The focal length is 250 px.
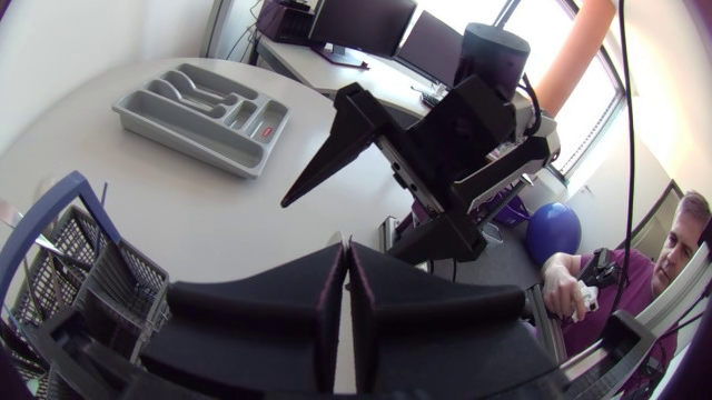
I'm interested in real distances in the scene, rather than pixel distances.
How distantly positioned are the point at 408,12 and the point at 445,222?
1.519 metres

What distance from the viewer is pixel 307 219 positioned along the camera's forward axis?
0.440m

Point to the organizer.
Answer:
(206, 105)

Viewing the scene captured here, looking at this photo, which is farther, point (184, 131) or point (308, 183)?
point (184, 131)

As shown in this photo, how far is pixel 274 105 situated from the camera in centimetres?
61.8

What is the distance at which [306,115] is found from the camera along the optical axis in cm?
70.0

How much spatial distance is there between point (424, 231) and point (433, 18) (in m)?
1.622

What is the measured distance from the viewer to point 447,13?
66.74 inches

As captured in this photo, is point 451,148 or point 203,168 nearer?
point 451,148

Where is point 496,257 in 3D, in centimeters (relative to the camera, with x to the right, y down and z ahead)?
(135.1, 67.9, 189.4)

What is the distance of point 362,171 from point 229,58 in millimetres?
1067

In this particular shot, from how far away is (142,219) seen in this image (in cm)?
28.7

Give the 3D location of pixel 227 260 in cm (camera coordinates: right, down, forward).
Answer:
(-16.8, 11.3, 31.9)

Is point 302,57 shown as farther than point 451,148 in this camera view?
Yes

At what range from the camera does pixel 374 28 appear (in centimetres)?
118.0

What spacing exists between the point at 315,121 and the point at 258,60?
96.2 centimetres

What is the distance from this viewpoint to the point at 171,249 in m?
0.285

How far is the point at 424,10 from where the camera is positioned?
124.4 centimetres
